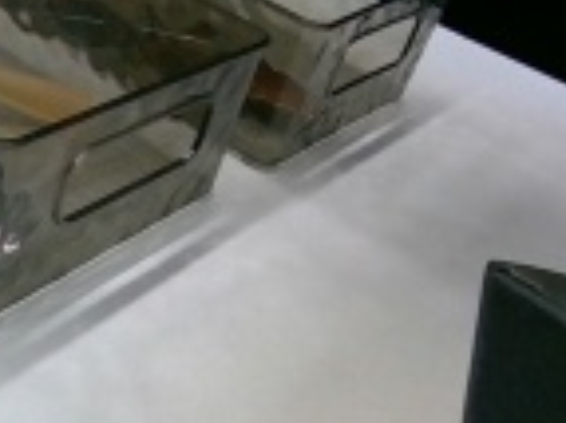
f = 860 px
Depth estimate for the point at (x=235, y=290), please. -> ~339 millimeters
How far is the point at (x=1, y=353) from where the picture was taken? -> ~271 millimeters
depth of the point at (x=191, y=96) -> ~314 millimeters
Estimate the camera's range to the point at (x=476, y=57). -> ~632 millimeters
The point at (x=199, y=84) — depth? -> ~313 millimeters
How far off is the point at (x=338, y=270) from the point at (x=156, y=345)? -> ~101 millimeters
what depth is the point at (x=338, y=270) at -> ~373 millimeters
